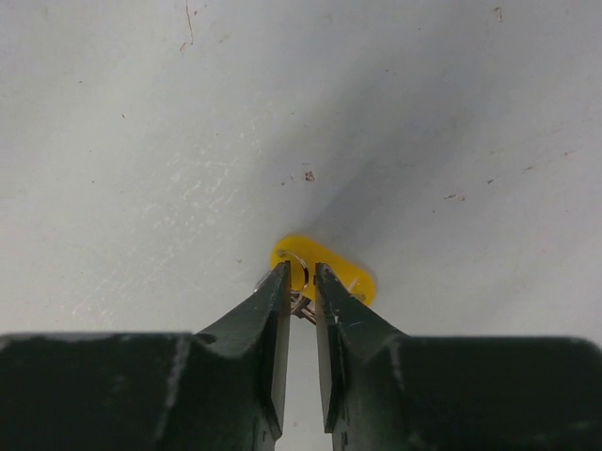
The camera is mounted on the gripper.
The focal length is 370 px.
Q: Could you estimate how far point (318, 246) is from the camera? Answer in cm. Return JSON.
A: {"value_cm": 15.6}
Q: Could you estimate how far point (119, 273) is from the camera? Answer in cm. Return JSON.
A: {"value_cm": 16.1}
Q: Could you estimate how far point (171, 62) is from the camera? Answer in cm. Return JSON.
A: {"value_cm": 13.5}
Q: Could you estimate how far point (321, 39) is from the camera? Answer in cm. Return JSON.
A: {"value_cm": 13.3}
